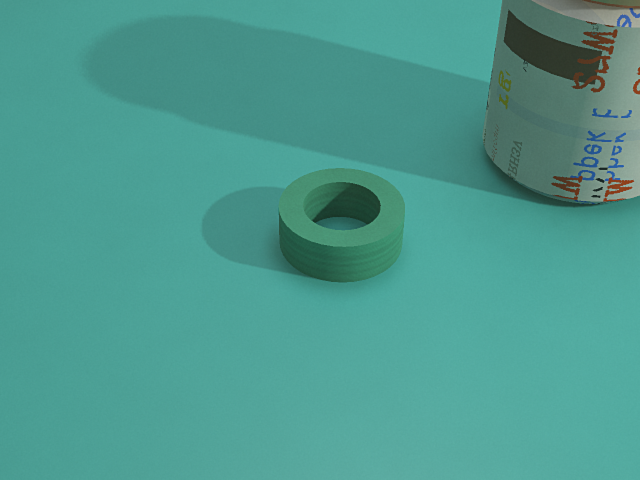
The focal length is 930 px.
Give me the range from the camera to the spot at pixel <379, 235>. Roughly is fine. Spell it out. Answer: thirty-seven centimetres
What depth does the camera see the spot at pixel <562, 22> at? Roughly is fine. Spell it out. Answer: thirty-six centimetres
Check whether the distance from the camera to the spot at pixel <488, 134> is below 20 centimetres. Write 1 for yes and 0 for no. Answer: 0
